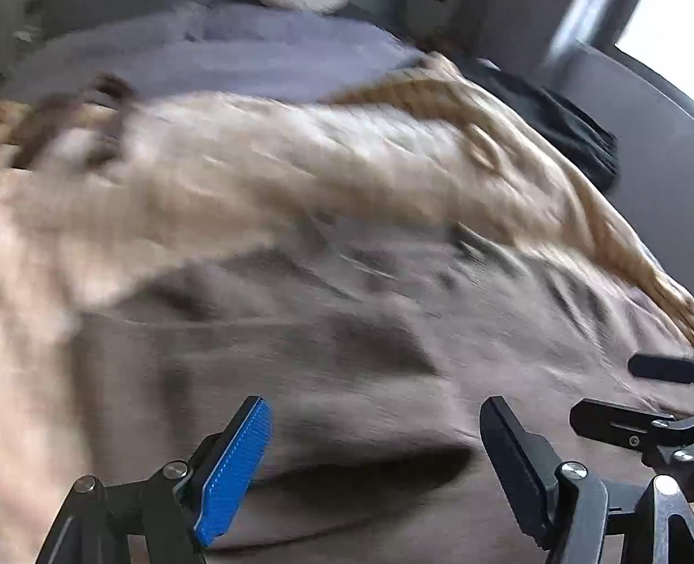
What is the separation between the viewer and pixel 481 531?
0.449 ft

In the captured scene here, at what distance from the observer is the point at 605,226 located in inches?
13.49

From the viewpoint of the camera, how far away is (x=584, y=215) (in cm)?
33.9

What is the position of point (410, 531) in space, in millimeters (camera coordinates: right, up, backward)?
(30, -124, -135)

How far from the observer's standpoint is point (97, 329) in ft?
0.554

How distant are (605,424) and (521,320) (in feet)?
0.452

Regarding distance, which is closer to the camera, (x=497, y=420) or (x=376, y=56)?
(x=497, y=420)

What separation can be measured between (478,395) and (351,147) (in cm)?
20.7

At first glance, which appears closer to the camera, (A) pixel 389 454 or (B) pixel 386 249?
(A) pixel 389 454

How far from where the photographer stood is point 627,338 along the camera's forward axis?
25.9cm

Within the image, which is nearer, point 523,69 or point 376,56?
point 376,56

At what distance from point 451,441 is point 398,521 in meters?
0.056

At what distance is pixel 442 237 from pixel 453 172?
64 millimetres

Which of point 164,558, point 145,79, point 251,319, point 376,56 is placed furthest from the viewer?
point 376,56

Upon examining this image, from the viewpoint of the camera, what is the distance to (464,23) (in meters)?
1.250

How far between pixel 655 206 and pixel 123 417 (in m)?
1.356

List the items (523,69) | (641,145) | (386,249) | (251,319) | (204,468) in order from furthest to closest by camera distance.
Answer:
(523,69)
(641,145)
(386,249)
(251,319)
(204,468)

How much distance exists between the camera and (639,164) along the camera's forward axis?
2.653 feet

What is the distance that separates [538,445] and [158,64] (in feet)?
2.067

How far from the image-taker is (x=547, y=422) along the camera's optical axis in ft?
0.626

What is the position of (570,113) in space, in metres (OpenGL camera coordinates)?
(0.413, 0.332, -0.489)

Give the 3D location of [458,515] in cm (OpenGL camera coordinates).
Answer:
(5.7, -12.3, -14.3)

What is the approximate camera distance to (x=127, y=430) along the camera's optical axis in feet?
0.461
